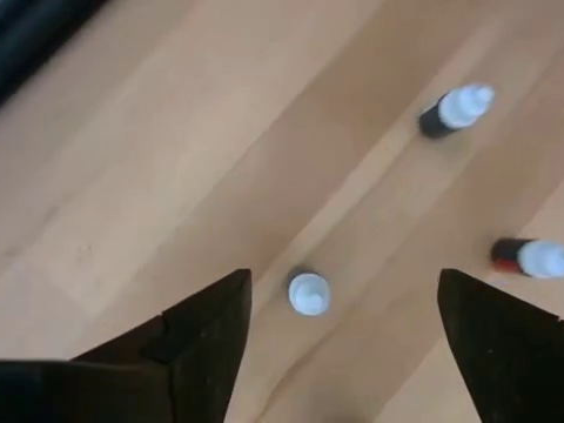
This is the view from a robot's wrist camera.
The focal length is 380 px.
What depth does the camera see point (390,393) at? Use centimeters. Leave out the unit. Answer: 20
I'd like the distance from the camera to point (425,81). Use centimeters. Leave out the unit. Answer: 21
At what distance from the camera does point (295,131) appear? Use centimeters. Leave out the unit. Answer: 20
